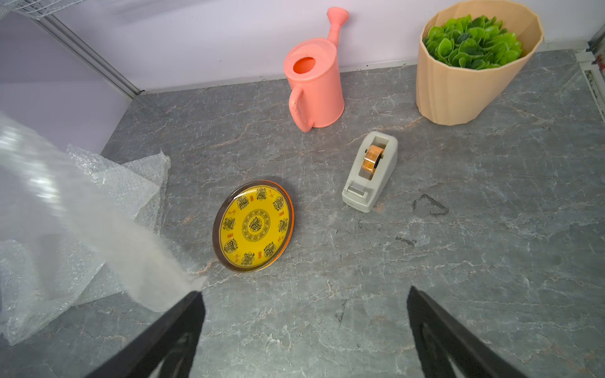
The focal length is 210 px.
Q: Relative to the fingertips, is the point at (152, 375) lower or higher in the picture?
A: In the picture, the point at (152, 375) appears lower than the fingertips.
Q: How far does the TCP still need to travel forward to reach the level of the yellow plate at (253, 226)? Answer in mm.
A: 244 mm ahead.
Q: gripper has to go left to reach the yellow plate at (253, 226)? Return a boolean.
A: True
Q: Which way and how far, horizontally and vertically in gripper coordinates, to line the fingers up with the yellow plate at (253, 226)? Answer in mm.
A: Move 88 mm left and 139 mm down.
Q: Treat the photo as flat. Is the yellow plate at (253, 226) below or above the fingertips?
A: The yellow plate at (253, 226) appears above the fingertips in the photo.
